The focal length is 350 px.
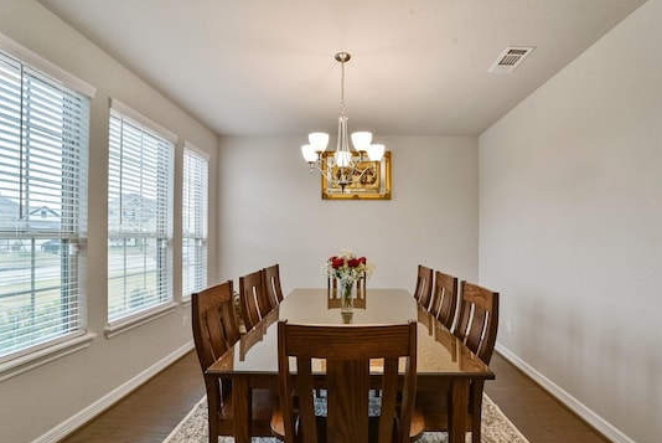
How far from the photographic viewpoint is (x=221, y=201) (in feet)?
15.4

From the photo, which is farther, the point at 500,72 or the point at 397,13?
the point at 500,72

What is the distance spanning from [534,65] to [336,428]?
286cm

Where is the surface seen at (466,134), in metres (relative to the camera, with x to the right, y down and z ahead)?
(1.77, -1.11, 4.44)

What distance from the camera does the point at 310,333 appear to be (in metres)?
1.03

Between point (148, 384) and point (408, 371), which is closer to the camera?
point (408, 371)

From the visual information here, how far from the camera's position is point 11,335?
6.32 ft

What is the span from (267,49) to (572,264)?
2.72m

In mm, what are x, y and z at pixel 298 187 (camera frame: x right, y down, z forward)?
(-416, -434, 4626)

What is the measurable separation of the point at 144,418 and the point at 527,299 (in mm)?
3292

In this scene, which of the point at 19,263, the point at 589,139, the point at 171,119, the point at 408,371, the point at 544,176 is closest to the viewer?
the point at 408,371

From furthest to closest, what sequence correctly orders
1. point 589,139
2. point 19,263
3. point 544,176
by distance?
point 544,176 > point 589,139 > point 19,263

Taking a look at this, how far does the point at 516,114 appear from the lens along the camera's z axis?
3481mm

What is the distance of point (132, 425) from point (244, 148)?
3335 millimetres

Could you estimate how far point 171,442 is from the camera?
2.11m

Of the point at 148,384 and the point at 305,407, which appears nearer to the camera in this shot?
the point at 305,407

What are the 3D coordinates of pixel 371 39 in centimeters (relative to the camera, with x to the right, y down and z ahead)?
(27, -119, 231)

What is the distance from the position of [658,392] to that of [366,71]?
2.76 m

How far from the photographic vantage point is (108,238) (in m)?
2.65

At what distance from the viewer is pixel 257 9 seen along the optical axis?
81.1 inches

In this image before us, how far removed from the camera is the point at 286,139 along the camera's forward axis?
15.3ft

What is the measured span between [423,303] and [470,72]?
189 cm

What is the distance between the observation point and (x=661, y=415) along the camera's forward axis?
1722mm
